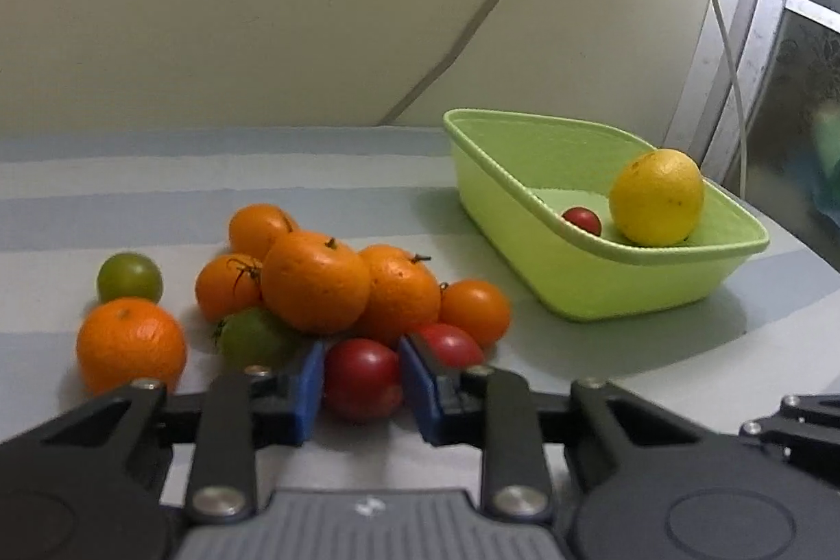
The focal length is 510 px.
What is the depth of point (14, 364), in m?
0.153
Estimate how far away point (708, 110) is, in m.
0.552
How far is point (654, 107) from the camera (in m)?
0.570
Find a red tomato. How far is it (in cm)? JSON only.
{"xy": [361, 380], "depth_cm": 15.3}
